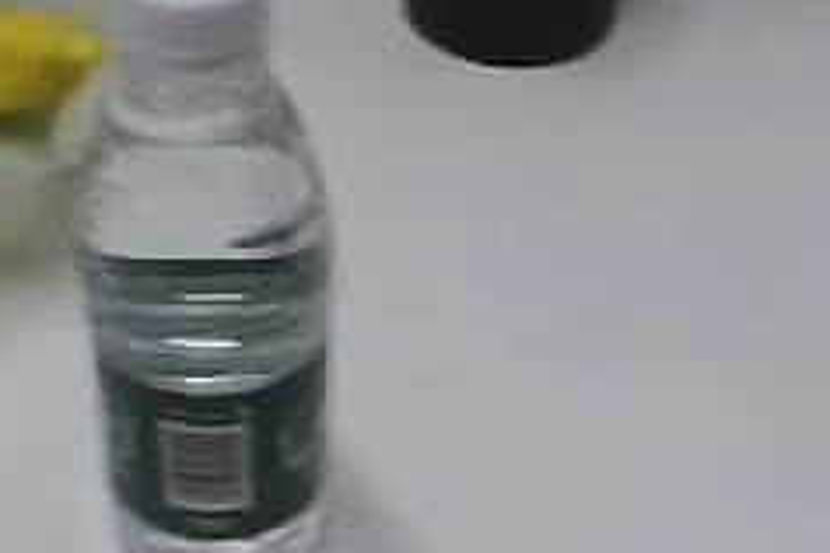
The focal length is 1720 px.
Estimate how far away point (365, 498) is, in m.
0.47
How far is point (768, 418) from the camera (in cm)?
48.8
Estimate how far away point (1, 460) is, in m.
0.48
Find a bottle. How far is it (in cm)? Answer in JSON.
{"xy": [211, 320], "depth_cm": 37.5}
